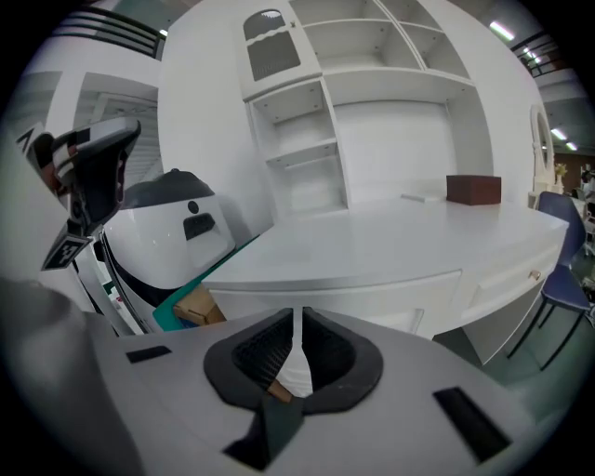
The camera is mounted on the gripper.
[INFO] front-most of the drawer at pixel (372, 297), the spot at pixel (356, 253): the drawer at pixel (372, 297)
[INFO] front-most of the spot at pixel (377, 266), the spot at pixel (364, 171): the spot at pixel (377, 266)
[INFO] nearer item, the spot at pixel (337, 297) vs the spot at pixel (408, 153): the spot at pixel (337, 297)
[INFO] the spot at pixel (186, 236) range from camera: 422 mm
